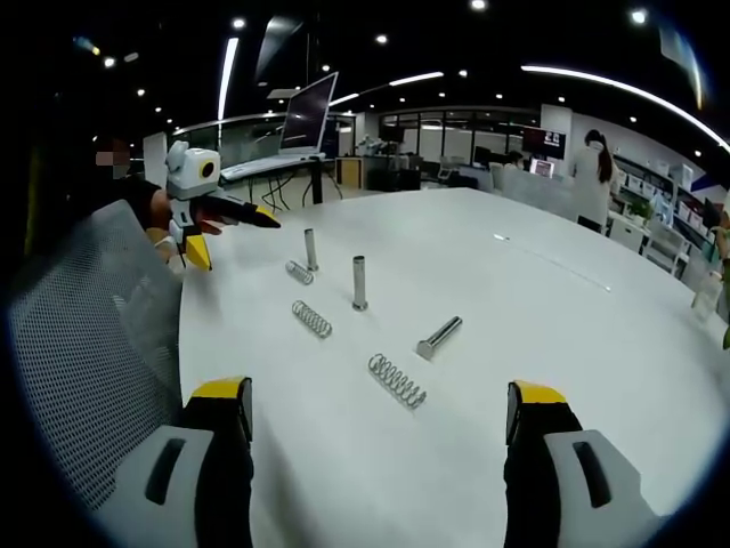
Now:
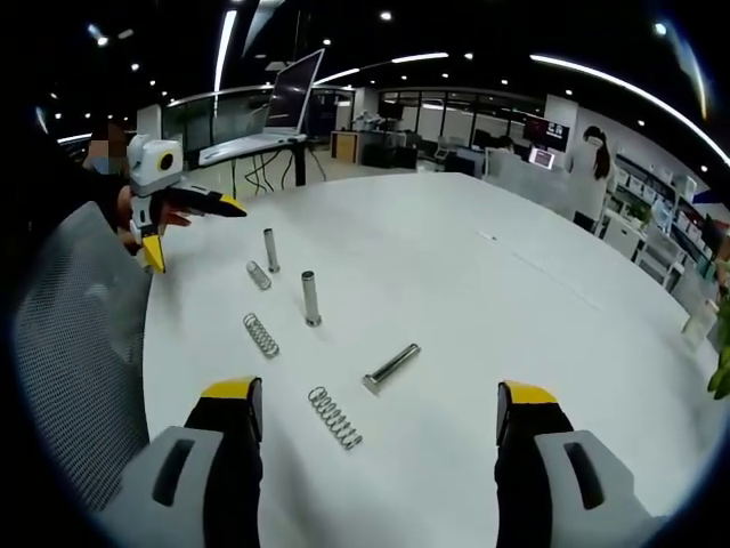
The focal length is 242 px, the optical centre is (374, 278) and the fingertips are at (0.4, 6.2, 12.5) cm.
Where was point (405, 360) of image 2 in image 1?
[453, 329]
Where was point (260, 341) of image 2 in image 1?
[312, 324]
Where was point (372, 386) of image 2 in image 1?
[427, 350]
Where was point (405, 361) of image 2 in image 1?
[453, 330]
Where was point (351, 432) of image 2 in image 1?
[415, 391]
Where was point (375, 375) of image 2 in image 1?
[430, 340]
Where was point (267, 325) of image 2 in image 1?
[316, 310]
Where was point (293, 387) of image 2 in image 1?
[350, 359]
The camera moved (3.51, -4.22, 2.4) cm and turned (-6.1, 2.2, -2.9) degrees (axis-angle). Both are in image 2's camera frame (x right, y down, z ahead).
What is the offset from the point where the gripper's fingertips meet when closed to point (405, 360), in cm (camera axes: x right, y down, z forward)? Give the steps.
Match in image 1: (453, 329)
Lens distortion: small
Corrected for the turn = (453, 329) rotated by (6.1, -2.2, 2.9) degrees = (440, 306)
Shift in y = 306 − 360 = -54 px
Pixels from centre = 306 − 278 = 28 px
Depth = (focal length × move down − pixels from centre × move ahead) ÷ shift = (242 × (-4.22) − 28 × 2.4) ÷ (-54) = (-1021.24 − 67.2) ÷ (-54) = -1088.44 ÷ (-54) = 20.2 cm
Right of the camera ≈ 2.7 cm
Down from the camera ≈ 7.1 cm
Offset = (right, down, depth) − fingertips = (2.7, 7.1, 20.2) − (0.4, 6.2, 12.5) = (2.3, 0.9, 7.7) cm
Is that point where the fingertips would close? no
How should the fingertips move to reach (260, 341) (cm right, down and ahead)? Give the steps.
Match in image 1: (312, 324)
Lens distortion: too large to triangulate
Estimated depth ≈ 20.4 cm
Right of the camera ≈ -10.7 cm
Down from the camera ≈ 6.0 cm
Offset = (right, down, depth) − fingertips = (-10.7, 6.0, 20.4) − (0.4, 6.2, 12.5) = (-11.1, -0.2, 7.9) cm
Is that point where the fingertips would close? no
